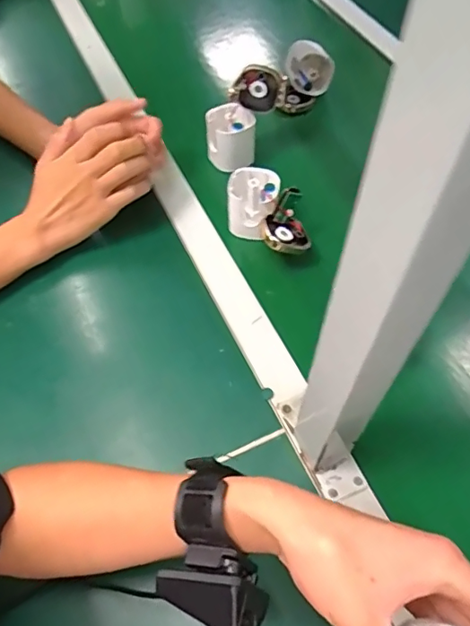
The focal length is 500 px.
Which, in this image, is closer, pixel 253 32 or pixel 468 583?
pixel 468 583

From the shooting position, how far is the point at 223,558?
29.7cm

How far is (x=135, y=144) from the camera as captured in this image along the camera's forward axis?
0.542 m

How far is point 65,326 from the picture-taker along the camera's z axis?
0.543m

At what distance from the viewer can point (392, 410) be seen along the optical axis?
2.739ft

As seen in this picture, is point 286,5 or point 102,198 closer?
point 102,198

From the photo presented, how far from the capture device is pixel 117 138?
1.777 ft

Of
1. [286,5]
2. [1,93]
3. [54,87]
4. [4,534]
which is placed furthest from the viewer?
[286,5]

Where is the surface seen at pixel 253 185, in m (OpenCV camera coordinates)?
(0.021, -0.145, 0.570)

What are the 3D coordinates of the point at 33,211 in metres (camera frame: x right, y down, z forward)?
(-0.222, -0.112, 0.553)

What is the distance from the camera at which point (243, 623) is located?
275 mm

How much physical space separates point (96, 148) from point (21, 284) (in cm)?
17.2

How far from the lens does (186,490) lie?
1.009ft

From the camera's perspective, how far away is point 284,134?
0.738 meters

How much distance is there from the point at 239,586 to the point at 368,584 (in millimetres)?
72

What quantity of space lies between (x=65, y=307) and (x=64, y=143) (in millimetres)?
180

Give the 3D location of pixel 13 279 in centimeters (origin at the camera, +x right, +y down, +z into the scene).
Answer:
(-24.4, -3.7, 55.4)

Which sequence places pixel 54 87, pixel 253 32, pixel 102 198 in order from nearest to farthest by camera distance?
pixel 102 198 < pixel 54 87 < pixel 253 32

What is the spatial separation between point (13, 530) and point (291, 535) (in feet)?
0.630

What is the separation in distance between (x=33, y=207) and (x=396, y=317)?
0.447 meters

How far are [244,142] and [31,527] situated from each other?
0.492m

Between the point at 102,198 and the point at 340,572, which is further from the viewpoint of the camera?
the point at 102,198

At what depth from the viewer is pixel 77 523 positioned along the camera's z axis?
332 millimetres
